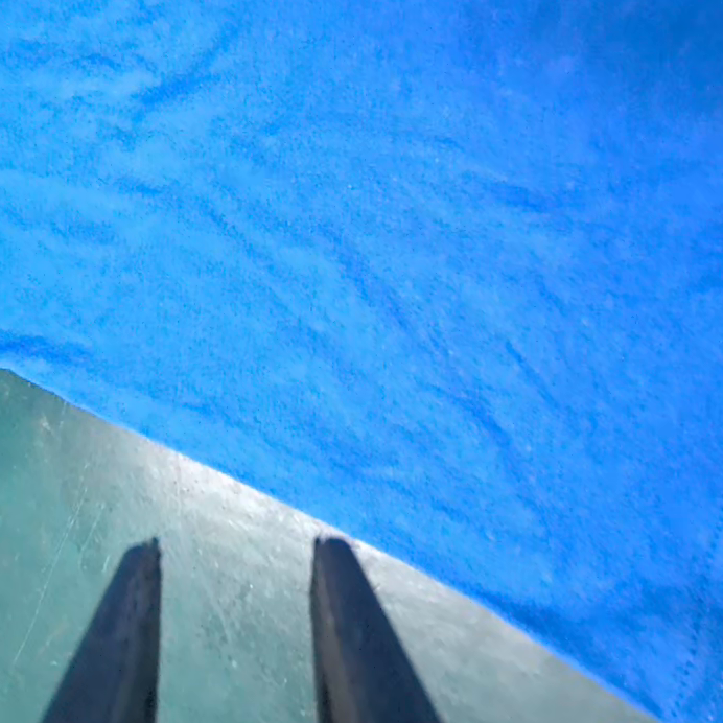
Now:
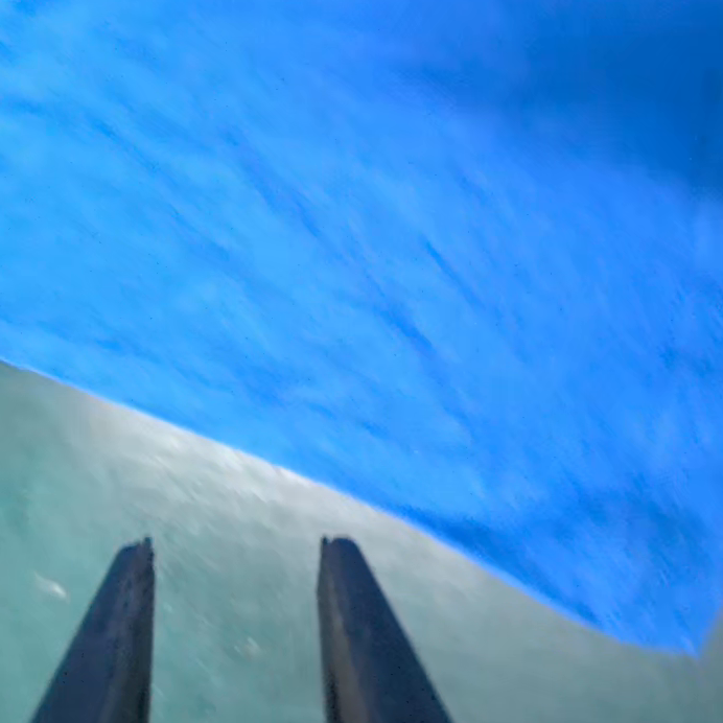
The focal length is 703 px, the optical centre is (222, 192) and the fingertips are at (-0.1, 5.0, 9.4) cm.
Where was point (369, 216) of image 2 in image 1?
[456, 316]
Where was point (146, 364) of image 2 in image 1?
[235, 431]
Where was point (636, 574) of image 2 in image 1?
[698, 671]
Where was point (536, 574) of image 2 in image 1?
[602, 662]
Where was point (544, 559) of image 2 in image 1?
[611, 649]
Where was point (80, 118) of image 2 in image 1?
[191, 204]
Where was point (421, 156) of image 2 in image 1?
[508, 267]
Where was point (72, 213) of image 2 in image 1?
[174, 287]
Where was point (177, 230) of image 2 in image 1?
[273, 311]
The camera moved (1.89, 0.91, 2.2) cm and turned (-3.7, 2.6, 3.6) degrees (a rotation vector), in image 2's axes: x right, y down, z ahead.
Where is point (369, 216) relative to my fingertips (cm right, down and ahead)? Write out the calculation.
Match in image 1: (456, 316)
Lens distortion: small
With the camera's turn undone = (456, 316) rotated by (3.7, -2.6, -3.6) degrees = (425, 255)
Parallax in x = 425 - 369 = 56 px
Pixels from centre = 425 - 222 = 203 px
Depth = (focal length × move right - pixels from centre × move ahead) / parallax = (703 × 1.89 - 203 × 2.2) / 56 = (1328.67 - 446.6) / 56 = 882.07 / 56 = 15.8 cm
Right of the camera = (x - centre x) × depth / focal length = (369 - 222) × 15.8 / 703 = 3.3 cm
Down from the camera = (y - centre y) × depth / focal length = (216 - 192) × 15.8 / 703 = 0.5 cm
Offset = (right, down, depth) - fingertips = (3.3, 0.5, 15.8) - (-0.1, 5.0, 9.4) = (3.4, -4.5, 6.4) cm
Between the fingers? no
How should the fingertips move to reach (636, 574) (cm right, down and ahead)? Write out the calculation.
Match in image 1: (698, 671)
Lens distortion: small
With the camera's turn undone = (698, 671) rotated by (3.7, -2.6, -3.6) degrees = (661, 567)
Parallax in x = 661 - 636 = 25 px
Pixels from centre = 661 - 222 = 439 px
Depth = (focal length × move right - pixels from centre × move ahead) / parallax = (703 × 1.89 - 439 × 2.2) / 25 = (1328.67 - 965.8) / 25 = 362.87 / 25 = 14.5 cm
Right of the camera ≈ 8.5 cm
Down from the camera ≈ 7.4 cm
Offset = (right, down, depth) - fingertips = (8.5, 7.4, 14.5) - (-0.1, 5.0, 9.4) = (8.6, 2.4, 5.1) cm
Between the fingers? no
